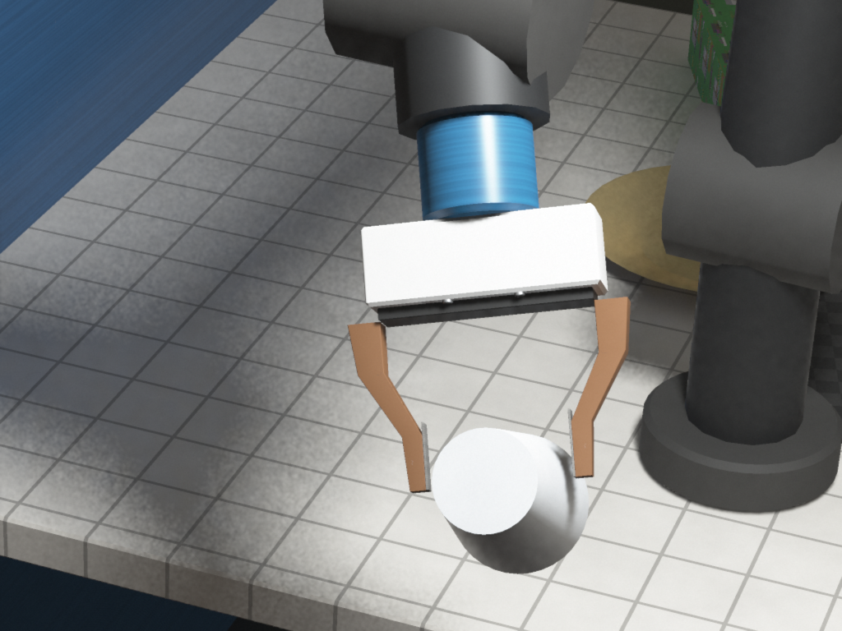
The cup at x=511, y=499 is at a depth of 122 centimeters.
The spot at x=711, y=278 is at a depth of 167 centimeters.
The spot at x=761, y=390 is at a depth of 168 centimeters.
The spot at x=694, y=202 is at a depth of 163 centimeters.
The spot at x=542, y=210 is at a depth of 128 centimeters.
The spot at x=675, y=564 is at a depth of 165 centimeters.
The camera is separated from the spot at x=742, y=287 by 165 centimeters.
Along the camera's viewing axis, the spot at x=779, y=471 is 168 centimeters out.
